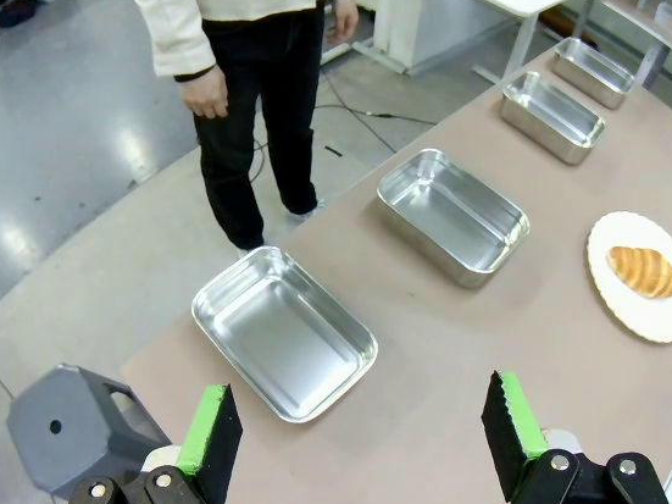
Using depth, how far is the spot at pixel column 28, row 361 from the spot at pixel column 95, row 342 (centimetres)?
Just about 31 centimeters.

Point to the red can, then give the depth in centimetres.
I can't spot any red can.

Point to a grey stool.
column 71, row 426

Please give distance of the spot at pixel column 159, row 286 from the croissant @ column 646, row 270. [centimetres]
approx 150 centimeters

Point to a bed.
I can't spot any bed.

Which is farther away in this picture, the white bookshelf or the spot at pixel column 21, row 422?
I can't tell, because I don't see any white bookshelf.

